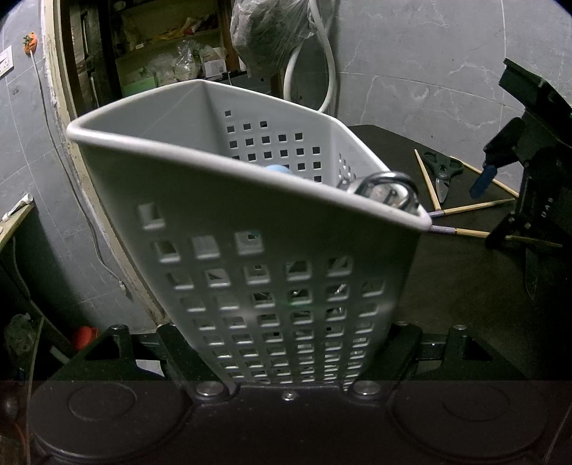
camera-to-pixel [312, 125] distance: 13.0 cm.
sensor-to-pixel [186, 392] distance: 5.6 cm.
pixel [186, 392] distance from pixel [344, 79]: 84.3 cm.
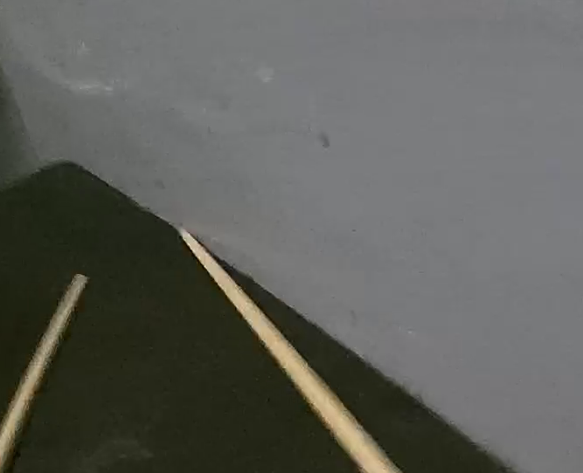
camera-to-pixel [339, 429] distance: 19.0 cm.
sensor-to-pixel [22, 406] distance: 23.5 cm.
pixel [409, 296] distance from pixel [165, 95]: 14.6 cm.
